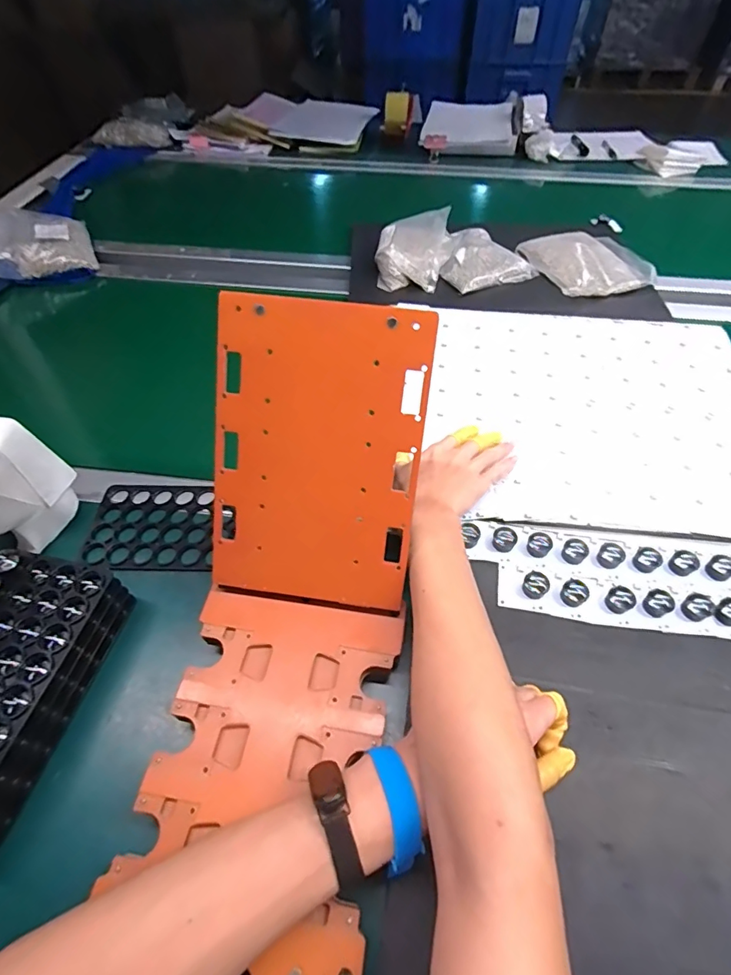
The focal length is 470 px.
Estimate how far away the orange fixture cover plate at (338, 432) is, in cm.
36.6
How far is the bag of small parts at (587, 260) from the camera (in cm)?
77.7
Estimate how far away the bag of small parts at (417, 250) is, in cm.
77.8
